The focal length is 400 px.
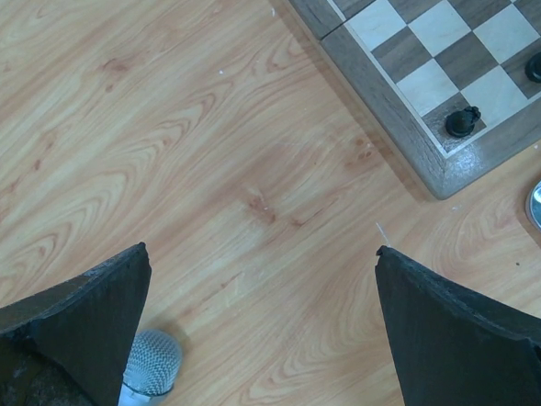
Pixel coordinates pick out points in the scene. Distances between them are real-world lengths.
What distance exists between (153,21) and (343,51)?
0.563 feet

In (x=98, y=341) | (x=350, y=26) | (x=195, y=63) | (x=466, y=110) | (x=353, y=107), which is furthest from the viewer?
(x=195, y=63)

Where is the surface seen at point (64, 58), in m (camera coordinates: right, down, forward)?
(-0.187, -0.132, 0.359)

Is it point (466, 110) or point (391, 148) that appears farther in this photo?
point (391, 148)

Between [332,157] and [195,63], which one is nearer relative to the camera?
[332,157]

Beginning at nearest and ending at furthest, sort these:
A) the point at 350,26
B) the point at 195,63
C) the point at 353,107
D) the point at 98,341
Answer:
the point at 98,341, the point at 350,26, the point at 353,107, the point at 195,63

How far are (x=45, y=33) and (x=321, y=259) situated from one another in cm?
32.4

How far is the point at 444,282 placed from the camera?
4.21 inches

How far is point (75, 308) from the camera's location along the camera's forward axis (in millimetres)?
89

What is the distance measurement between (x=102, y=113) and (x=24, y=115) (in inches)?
3.19

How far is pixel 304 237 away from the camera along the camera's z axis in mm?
307

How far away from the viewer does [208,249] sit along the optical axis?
32.1 centimetres

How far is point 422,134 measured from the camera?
0.894ft

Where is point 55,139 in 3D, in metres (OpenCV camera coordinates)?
(-0.194, -0.057, 0.354)

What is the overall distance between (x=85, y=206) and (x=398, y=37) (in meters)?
0.28

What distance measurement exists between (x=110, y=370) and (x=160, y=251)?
223 mm

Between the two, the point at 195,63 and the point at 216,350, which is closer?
the point at 216,350

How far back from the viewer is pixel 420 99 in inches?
10.79

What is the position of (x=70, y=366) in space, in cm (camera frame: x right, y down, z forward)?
(-4.5, 3.7, 8.7)

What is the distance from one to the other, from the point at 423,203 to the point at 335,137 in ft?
0.27

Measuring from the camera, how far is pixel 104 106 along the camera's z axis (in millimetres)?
348

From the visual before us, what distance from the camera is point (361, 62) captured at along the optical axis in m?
0.28

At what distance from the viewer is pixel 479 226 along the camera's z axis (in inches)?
11.21
